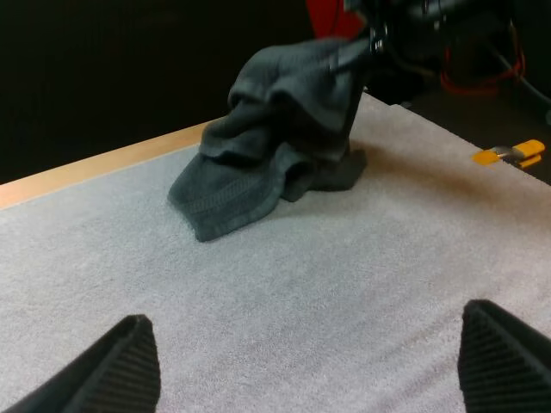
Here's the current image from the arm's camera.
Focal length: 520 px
* **distance between the spot at 127,81 and the towel at 275,130:** 446 mm
* **lens-to-towel at 275,130 distance:** 704 mm
* **farthest of the spot at 238,164 and the spot at 410,374:** the spot at 238,164
* **nearer of the spot at 127,81 and the spot at 275,298:** the spot at 275,298
* **sensor-to-spot at 81,175 distance:** 746 mm
* **3D dist the spot at 81,175 to the spot at 238,164:** 226 mm
* **the spot at 410,374 ↔ the spot at 275,298 distance:** 159 mm
